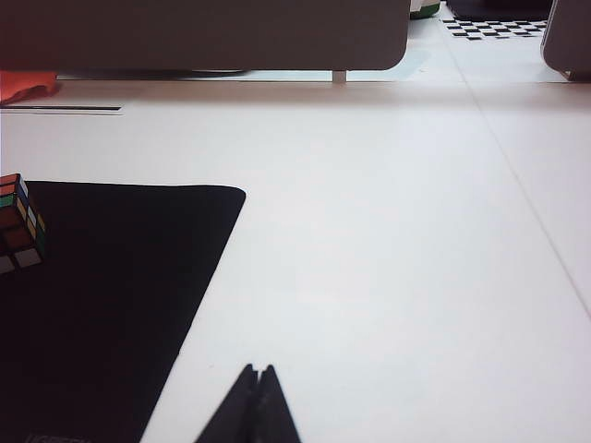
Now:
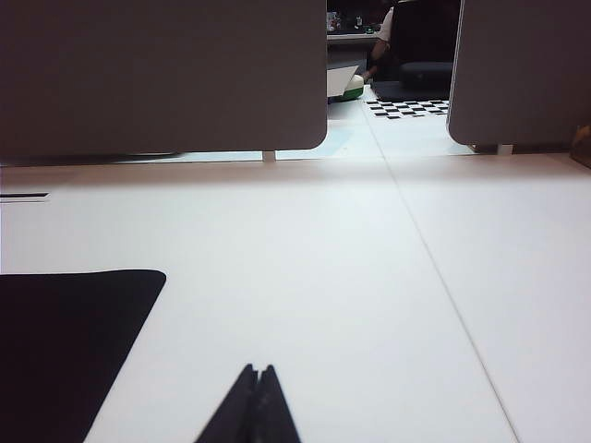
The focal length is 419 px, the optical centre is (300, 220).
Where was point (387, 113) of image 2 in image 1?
[466, 33]
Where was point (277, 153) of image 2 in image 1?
[348, 74]
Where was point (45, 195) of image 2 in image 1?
[119, 108]
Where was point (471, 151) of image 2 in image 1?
[564, 79]
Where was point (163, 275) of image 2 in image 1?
[243, 193]
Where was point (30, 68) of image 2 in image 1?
out of view
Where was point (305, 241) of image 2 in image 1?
[383, 168]
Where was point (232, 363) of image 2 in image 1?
[318, 282]
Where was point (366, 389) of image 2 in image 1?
[458, 318]
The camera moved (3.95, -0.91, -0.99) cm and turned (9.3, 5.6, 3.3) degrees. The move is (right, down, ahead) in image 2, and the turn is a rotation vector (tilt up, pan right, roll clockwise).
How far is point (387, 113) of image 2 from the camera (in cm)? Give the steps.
Same point in image 1: (466, 33)
Lens distortion: small
Without the rotation = (466, 33) rotated by (-9.3, -5.6, -3.3) degrees = (404, 107)
Disparity in x = 404 - 387 = 17 px
Pixels from centre = 404 - 300 = 104 px
Depth = (focal length * move right - pixels from centre * move ahead) / disparity = (419 * 3.95 - 104 * (-0.99)) / 17 = (1655.05 - (-102.96)) / 17 = 1758.01 / 17 = 103.4 cm
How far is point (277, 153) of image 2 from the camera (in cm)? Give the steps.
Same point in image 1: (348, 74)
Lens distortion: small
Without the rotation = (348, 74) rotated by (-9.3, -5.6, -3.3) degrees = (299, 146)
Disparity in x = 299 - 277 = 22 px
Pixels from centre = 299 - 300 = -1 px
Depth = (focal length * move right - pixels from centre * move ahead) / disparity = (419 * 3.95 - (-1) * (-0.99)) / 22 = (1655.05 - 0.99) / 22 = 1654.06 / 22 = 75.2 cm
